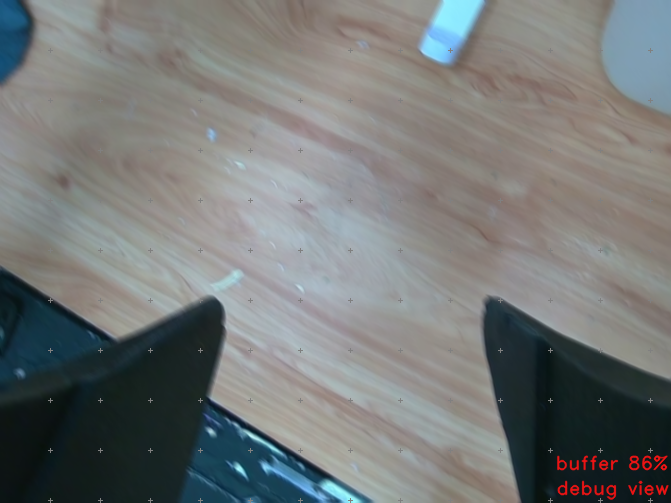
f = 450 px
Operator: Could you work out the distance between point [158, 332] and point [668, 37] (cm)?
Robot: 38.0 centimeters
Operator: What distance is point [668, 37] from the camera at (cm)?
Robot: 30.1 centimeters
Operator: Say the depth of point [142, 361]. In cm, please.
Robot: 9.9 centimeters
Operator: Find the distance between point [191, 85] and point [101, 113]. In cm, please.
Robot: 10.3 centimeters
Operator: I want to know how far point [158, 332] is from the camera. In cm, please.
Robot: 11.1 centimeters
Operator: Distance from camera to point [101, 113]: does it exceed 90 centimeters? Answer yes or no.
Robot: No
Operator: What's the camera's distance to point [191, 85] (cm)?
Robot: 43.2 centimeters
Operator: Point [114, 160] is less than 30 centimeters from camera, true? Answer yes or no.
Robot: No
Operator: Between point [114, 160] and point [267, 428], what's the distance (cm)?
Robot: 29.8 centimeters
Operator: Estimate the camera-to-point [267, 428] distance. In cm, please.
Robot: 41.8 centimeters
